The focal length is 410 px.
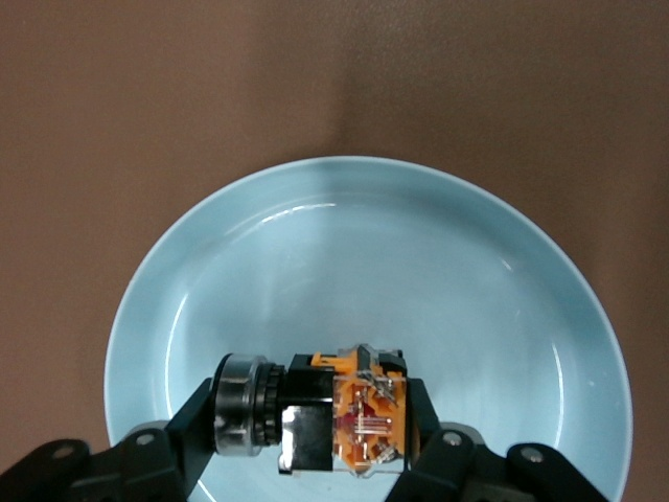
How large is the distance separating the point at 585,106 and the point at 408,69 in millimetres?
63

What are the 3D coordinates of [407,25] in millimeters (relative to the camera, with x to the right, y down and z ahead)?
(25, -83, 145)

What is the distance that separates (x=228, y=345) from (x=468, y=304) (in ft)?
0.318

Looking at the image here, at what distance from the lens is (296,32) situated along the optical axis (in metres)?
0.151

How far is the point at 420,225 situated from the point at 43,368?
18.0 cm

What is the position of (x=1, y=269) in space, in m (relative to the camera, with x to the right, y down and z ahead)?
(-0.151, 0.006, 0.180)

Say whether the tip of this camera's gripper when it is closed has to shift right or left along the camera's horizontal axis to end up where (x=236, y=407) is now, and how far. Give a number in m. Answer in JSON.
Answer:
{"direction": "left", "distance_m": 0.021}

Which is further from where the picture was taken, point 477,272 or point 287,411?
point 477,272

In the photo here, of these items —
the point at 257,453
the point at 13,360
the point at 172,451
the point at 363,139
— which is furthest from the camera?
the point at 13,360

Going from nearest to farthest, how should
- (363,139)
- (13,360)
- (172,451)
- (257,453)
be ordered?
(172,451)
(257,453)
(363,139)
(13,360)

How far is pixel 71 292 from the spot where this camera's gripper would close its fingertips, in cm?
11.7

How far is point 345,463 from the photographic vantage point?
12.6 centimetres

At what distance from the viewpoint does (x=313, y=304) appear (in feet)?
0.526

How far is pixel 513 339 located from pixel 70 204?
189mm

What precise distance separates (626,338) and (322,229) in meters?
0.119

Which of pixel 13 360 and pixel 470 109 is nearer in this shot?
pixel 470 109

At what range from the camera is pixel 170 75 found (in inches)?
6.26

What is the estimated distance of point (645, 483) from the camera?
6.00 inches

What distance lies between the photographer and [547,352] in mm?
149

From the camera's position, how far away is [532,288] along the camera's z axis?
146 millimetres

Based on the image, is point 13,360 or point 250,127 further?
point 13,360

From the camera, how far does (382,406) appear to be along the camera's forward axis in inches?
4.89

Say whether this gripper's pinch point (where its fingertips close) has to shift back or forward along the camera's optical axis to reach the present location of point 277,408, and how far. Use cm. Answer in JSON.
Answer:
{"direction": "back", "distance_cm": 3.6}

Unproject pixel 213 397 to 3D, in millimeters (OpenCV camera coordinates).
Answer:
(-39, 45, 128)

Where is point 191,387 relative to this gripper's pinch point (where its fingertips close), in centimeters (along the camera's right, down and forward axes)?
(-5.0, -0.8, 0.3)

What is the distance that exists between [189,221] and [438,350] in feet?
0.348

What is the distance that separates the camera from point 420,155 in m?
0.149
